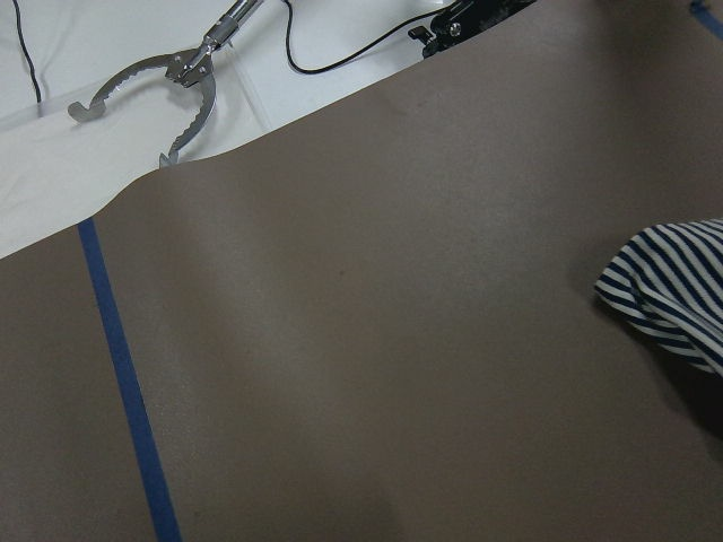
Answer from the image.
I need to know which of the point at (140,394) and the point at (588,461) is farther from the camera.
the point at (140,394)
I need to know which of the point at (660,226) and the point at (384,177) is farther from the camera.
the point at (384,177)
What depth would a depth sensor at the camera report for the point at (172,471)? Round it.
approx. 9 in
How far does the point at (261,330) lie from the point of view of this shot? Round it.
approx. 11 in
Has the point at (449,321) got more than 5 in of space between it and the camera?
yes
